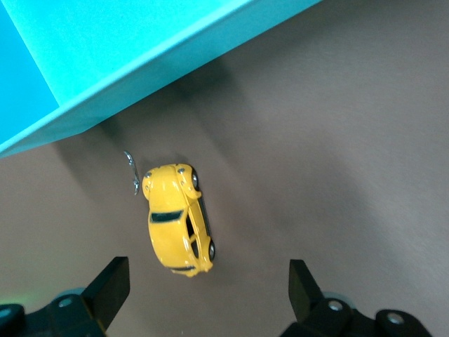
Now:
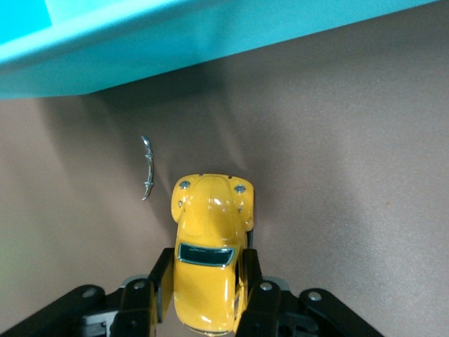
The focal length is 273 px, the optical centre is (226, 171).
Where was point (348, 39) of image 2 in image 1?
[233, 58]
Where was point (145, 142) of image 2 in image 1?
[127, 154]
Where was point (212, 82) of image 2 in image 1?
[159, 105]
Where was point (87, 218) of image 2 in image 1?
[102, 217]
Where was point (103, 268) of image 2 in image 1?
[121, 251]
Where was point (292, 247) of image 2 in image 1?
[241, 204]
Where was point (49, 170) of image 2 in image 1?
[70, 190]
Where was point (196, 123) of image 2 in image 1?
[156, 134]
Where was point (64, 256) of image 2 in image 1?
[94, 249]
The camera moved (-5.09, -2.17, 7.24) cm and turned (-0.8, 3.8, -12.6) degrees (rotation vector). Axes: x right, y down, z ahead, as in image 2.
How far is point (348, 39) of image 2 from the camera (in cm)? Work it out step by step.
Same point in image 1: (233, 58)
Lens distortion: small
Without the rotation = (233, 58) rotated by (0.8, -3.8, 12.6) degrees = (240, 56)
Disparity in x = 240 - 348 = -108 px
Pixels from centre = 240 - 226 = 14 px
Depth = (focal length * move right - pixels from centre * move ahead) / disparity = (273 * (-5.09) - 14 * 7.24) / (-108) = (-1389.57 - 101.36) / (-108) = -1490.93 / (-108) = 13.8 cm
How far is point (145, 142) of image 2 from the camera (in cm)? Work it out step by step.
Same point in image 1: (127, 154)
Lens distortion: small
Without the rotation = (127, 154) rotated by (0.8, -3.8, 12.6) degrees = (113, 126)
Disparity in x = 113 - 145 = -32 px
Pixels from centre = 113 - 226 = -113 px
Depth = (focal length * move right - pixels from centre * move ahead) / disparity = (273 * (-5.09) - (-113) * 7.24) / (-32) = (-1389.57 - (-818.12)) / (-32) = -571.45 / (-32) = 17.9 cm
